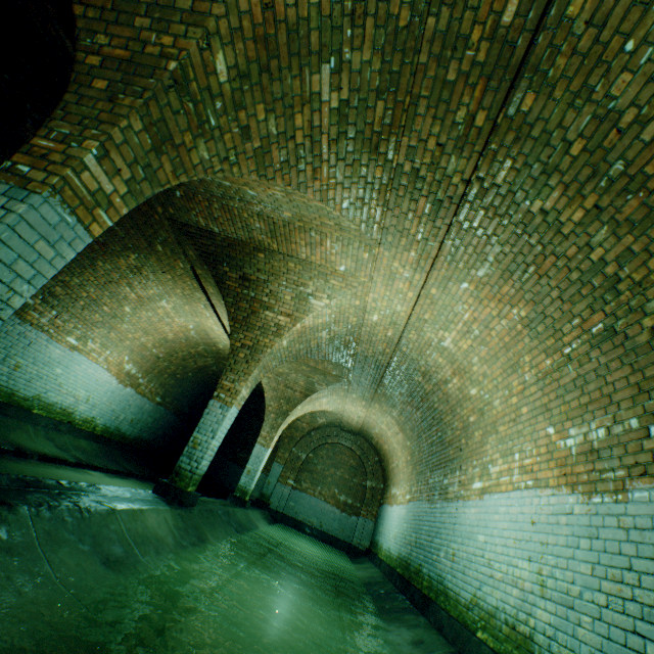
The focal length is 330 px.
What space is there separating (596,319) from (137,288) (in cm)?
957

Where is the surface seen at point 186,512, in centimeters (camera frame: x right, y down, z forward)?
(-232, 307, 541)

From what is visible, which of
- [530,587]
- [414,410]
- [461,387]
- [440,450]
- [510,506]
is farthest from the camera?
[414,410]

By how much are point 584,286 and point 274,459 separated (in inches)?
567

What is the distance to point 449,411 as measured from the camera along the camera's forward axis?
682 centimetres

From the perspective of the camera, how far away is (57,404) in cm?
855

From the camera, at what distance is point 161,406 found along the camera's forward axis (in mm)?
13047

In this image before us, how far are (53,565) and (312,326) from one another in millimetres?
5201

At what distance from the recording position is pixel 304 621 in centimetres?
431

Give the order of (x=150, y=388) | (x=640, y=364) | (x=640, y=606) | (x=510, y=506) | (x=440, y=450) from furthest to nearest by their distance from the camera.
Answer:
(x=150, y=388) > (x=440, y=450) > (x=510, y=506) > (x=640, y=364) > (x=640, y=606)

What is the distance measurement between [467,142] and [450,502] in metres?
6.04

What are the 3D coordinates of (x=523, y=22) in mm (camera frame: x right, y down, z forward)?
(1455, -2248, 2418)

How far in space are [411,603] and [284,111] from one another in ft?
26.0

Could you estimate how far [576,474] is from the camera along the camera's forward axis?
10.5ft

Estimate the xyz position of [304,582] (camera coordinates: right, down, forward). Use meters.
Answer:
(-0.45, 5.01, 6.39)

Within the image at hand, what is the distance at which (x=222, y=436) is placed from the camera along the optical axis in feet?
21.4

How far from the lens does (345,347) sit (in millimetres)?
8148

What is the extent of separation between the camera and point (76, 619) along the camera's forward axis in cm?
209

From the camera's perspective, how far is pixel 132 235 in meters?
7.28

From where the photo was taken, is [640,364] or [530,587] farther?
[530,587]

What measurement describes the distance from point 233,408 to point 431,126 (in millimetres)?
5700

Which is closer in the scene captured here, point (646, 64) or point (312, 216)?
point (646, 64)

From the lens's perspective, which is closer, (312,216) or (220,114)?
(220,114)
